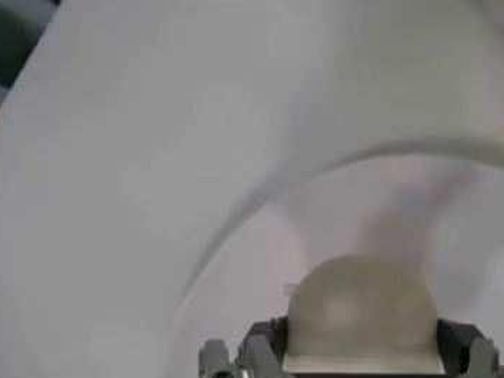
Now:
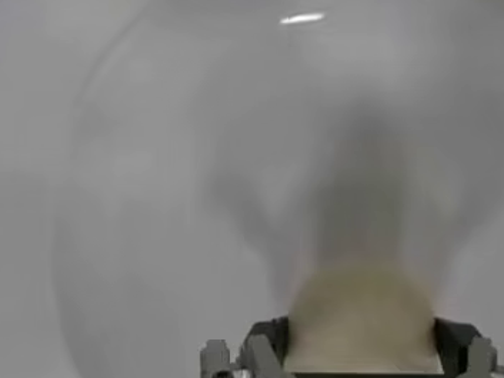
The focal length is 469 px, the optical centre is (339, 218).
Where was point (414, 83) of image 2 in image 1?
out of view
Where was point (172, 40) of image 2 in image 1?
[340, 197]
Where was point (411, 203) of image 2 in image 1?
out of view
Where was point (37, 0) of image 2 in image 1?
[247, 113]
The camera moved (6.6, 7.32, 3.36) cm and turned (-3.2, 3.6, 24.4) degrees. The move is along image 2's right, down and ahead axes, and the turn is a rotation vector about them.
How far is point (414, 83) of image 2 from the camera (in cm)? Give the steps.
Match in image 1: out of view, so can't triangulate
Estimated depth ≈ 28.3 cm
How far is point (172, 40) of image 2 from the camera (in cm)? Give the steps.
Match in image 1: (340, 197)
Lens distortion: small
With the camera's turn undone = (340, 197) rotated by (3.2, -3.6, -24.4) degrees = (297, 179)
Shift in y = 179 − 40 = 139 px
Pixels from centre = 179 − 218 = -39 px
Depth = (focal length × move down − pixels from centre × move ahead) ÷ shift = (469 × 7.32 − (-39) × 3.36) ÷ 139 = (3433.08 − (-131.04)) ÷ 139 = 3564.12 ÷ 139 = 25.6 cm
